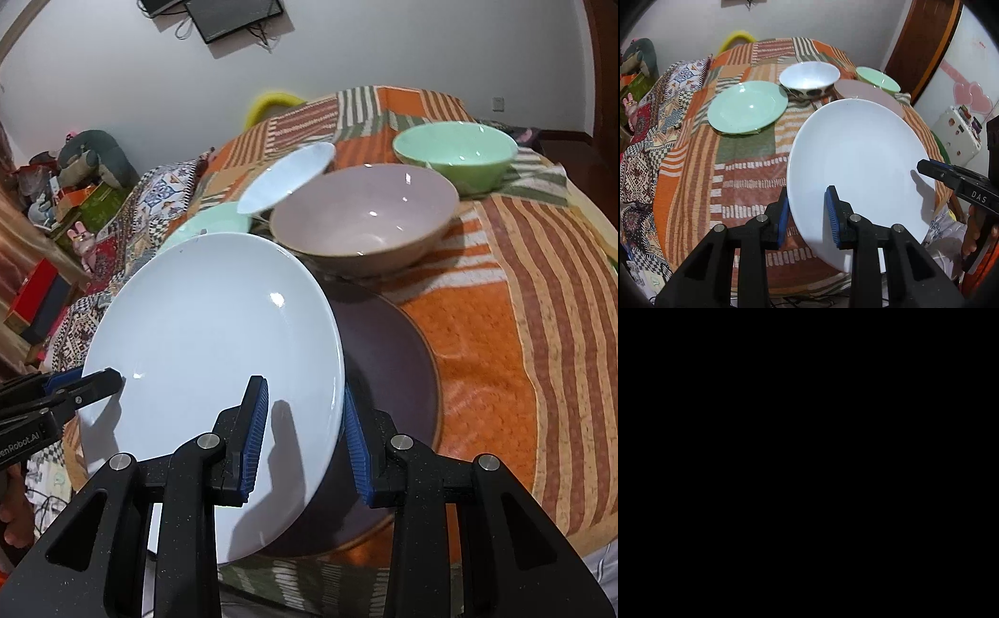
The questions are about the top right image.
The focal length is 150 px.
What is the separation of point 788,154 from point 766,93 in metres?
0.190

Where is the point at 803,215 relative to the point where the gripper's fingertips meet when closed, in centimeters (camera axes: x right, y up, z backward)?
(-0.4, -1.1, 3.1)

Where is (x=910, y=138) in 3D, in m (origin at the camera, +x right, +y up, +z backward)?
(0.136, 0.020, -0.164)

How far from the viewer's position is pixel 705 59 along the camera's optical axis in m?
0.462

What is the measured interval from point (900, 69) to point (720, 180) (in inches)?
94.85

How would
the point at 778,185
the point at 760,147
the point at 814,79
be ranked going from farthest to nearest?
1. the point at 814,79
2. the point at 760,147
3. the point at 778,185

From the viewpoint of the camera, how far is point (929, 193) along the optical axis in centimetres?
13.6

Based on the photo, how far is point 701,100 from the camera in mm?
370

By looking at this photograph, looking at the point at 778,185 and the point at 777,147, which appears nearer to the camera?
the point at 778,185

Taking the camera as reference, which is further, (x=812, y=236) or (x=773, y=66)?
(x=773, y=66)

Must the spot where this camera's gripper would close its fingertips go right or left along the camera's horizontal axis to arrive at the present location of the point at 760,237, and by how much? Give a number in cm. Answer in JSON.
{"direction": "left", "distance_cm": 2.5}

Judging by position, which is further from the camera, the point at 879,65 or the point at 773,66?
the point at 879,65

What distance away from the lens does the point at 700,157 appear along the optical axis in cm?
20.8

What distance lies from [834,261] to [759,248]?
6.5cm

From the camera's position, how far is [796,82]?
13.37 inches

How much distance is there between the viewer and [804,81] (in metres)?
0.354

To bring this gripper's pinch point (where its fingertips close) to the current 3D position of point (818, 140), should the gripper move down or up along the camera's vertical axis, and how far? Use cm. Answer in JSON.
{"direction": "up", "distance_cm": 4.7}

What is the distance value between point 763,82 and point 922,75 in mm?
2058

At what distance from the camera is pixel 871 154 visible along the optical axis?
6.24 inches

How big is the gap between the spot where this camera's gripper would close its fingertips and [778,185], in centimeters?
8.5

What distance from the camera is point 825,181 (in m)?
0.129

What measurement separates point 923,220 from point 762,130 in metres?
0.290

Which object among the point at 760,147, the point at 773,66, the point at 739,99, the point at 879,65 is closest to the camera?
the point at 760,147

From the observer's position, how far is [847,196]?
12.9 cm

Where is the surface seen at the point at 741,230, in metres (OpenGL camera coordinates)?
(-0.038, -0.043, -0.066)

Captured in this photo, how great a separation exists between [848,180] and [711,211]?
0.188 metres

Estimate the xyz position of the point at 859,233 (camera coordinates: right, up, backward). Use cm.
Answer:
(2.5, -4.1, -6.2)
